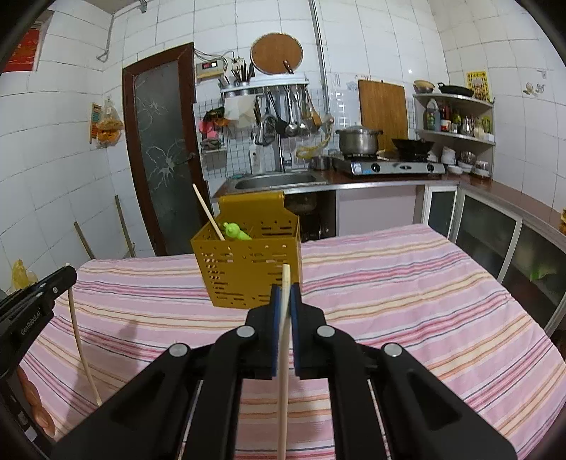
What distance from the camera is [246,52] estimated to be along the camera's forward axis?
3.758 ft

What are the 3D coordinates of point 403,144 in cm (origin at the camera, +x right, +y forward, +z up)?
(79.2, 120.8, 58.5)

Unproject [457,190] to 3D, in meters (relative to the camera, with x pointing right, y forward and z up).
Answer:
(1.167, 1.106, 0.281)

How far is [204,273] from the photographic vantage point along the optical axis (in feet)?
1.048

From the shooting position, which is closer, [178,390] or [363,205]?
[178,390]

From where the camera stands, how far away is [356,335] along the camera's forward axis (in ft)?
0.855

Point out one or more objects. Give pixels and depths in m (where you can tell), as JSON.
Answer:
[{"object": "stove", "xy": [389, 166], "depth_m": 1.089}, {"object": "sink", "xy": [274, 181]}, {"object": "pot", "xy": [357, 140], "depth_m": 1.120}]

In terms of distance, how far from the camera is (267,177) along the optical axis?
1318mm

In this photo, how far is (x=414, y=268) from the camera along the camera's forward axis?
0.367 meters

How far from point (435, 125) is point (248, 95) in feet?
4.782

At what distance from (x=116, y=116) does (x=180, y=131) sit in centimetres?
62.6

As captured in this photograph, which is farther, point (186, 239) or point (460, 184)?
point (186, 239)

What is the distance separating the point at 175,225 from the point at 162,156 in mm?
588

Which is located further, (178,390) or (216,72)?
(216,72)

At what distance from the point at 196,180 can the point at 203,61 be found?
0.941 metres

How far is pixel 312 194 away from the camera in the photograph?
115.1cm

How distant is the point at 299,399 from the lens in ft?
0.623

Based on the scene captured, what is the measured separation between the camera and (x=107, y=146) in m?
1.289
